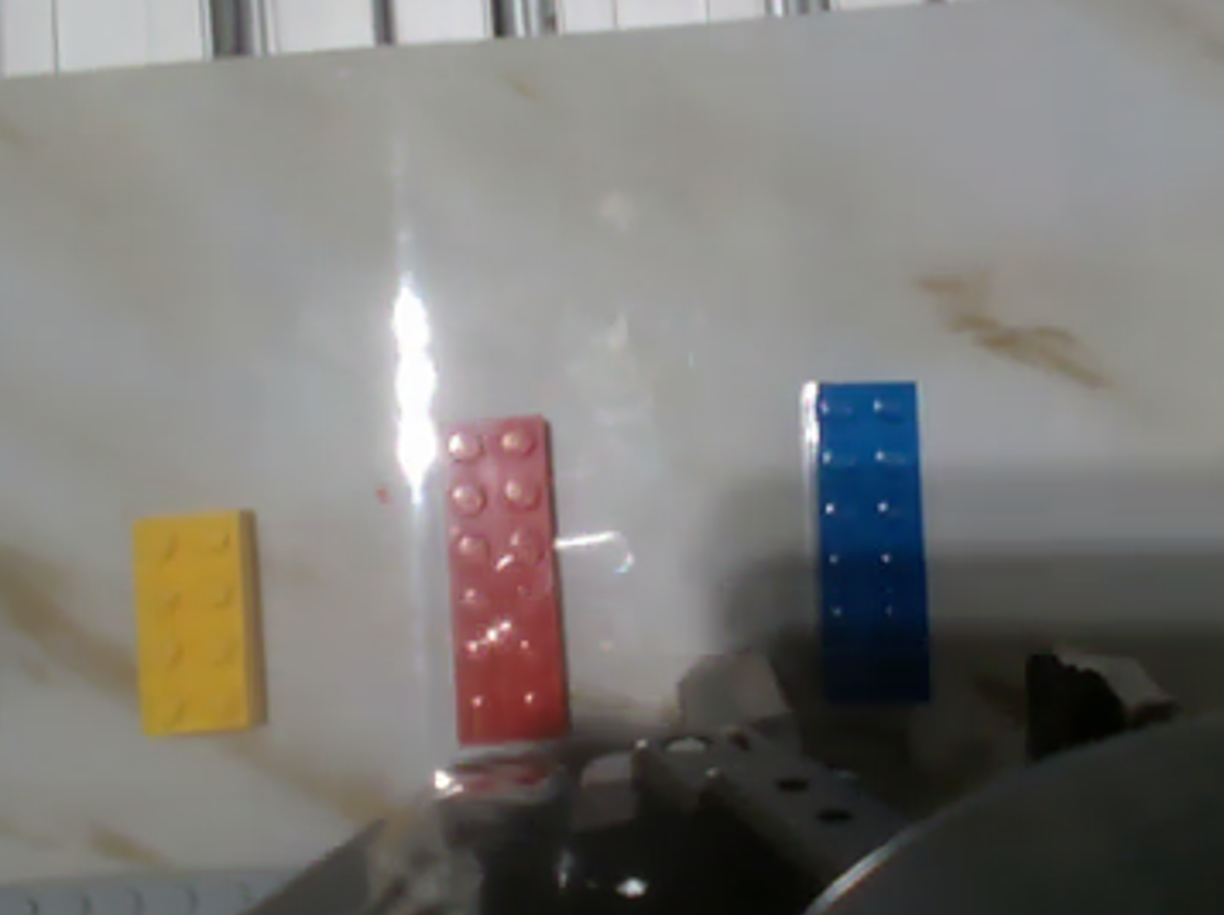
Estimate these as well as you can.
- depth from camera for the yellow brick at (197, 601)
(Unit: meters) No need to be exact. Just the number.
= 0.23
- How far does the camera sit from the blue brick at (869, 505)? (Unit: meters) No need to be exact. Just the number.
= 0.24
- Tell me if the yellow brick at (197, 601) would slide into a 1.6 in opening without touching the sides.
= yep
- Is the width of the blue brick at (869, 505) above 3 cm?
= nope
